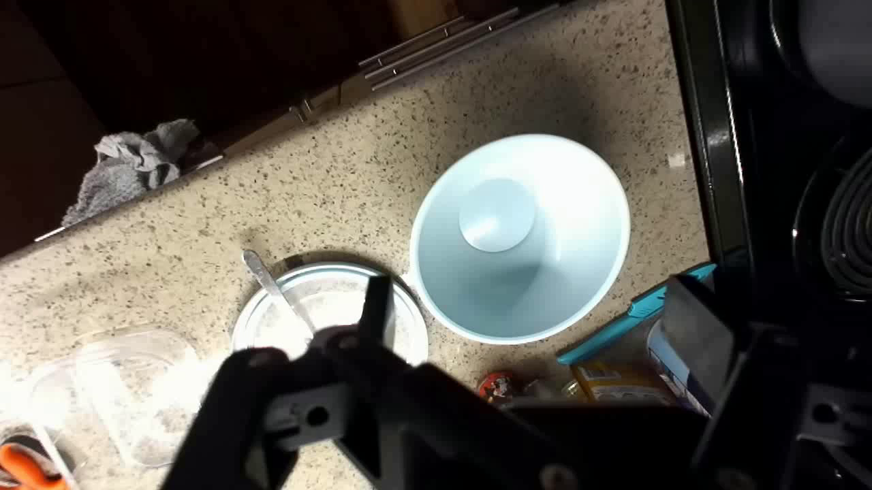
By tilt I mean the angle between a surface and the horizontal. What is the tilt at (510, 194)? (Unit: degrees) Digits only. 1
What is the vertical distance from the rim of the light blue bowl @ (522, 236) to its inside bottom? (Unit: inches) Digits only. 3.0
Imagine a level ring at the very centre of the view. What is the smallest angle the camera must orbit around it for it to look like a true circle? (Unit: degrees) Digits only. 25
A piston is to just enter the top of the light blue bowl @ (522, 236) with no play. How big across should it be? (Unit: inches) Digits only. 6.6
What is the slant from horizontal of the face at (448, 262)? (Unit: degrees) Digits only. 56
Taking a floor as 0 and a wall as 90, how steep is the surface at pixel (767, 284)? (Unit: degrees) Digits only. 11
